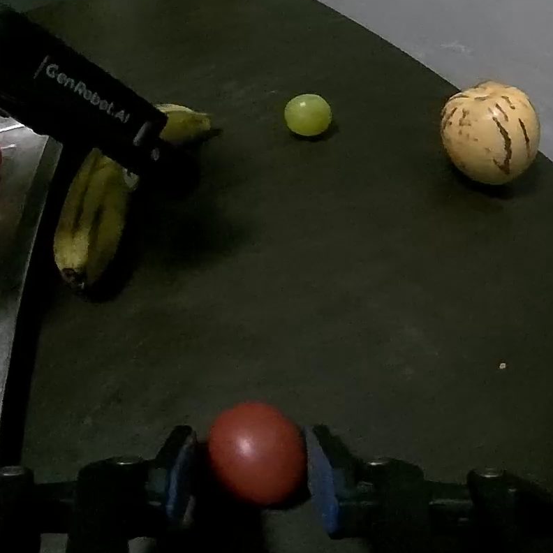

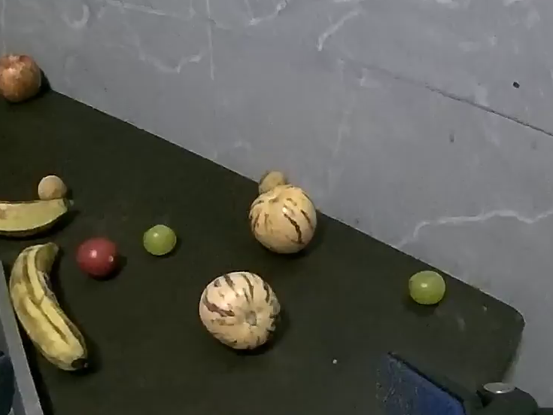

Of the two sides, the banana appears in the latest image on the left.
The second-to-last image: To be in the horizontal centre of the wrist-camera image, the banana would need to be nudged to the right.
